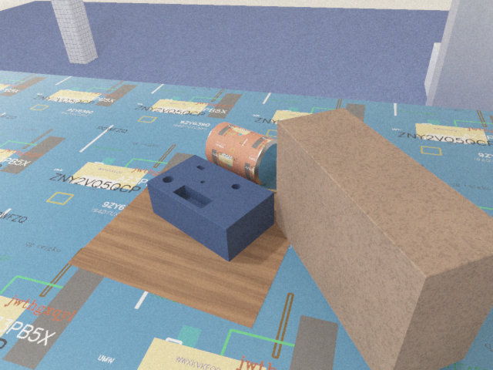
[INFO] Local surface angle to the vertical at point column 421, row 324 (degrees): 0
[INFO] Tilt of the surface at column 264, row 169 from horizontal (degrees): 90
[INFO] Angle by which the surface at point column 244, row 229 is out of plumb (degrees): 0
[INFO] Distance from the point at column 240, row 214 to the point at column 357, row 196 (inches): 7
